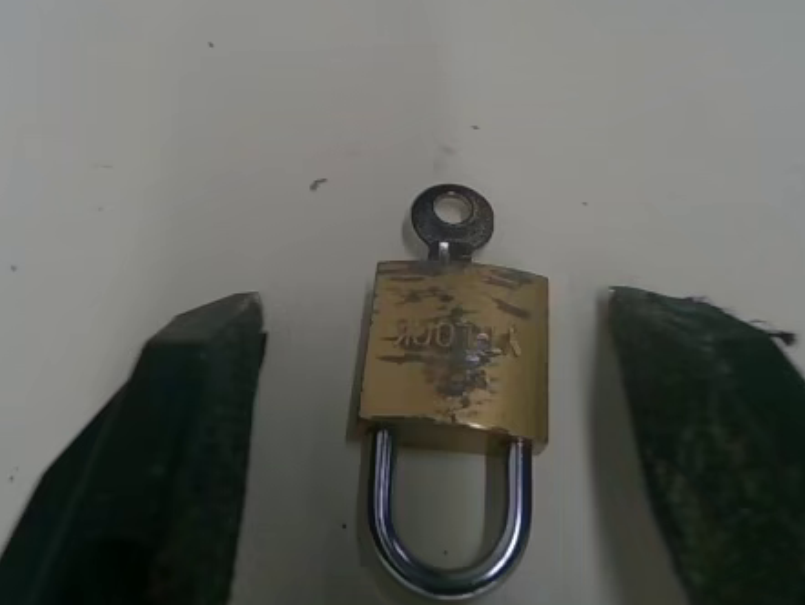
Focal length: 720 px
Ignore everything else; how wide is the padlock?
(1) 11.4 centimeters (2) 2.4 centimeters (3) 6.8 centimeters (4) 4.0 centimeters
2
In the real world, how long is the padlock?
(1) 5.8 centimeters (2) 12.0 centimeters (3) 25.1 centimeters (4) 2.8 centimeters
1
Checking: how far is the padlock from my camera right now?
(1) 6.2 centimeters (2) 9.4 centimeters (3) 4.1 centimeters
2
